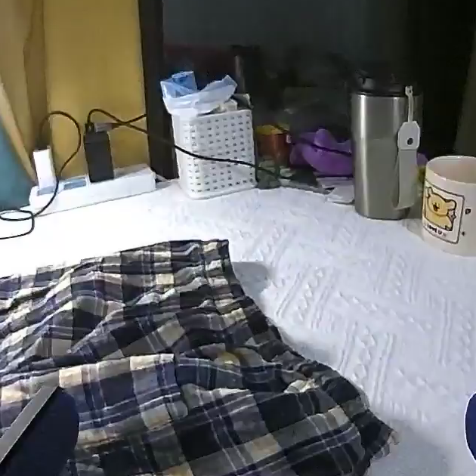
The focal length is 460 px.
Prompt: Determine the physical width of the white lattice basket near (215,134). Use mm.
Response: Just about 105 mm.

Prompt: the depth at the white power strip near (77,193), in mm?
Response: Maybe 615 mm.

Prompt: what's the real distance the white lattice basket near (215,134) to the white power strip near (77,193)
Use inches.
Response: Just about 8.5 in.

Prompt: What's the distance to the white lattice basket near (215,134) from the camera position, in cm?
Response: Its depth is about 58.9 cm.

